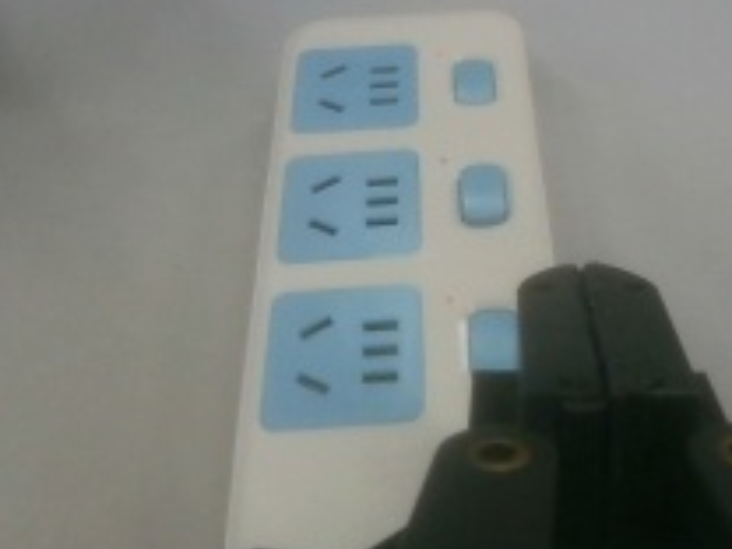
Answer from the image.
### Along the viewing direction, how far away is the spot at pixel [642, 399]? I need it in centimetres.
7.7 cm

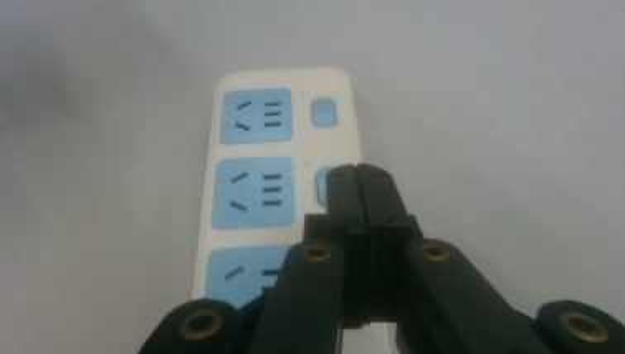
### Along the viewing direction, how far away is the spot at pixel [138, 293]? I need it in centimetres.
16.5 cm

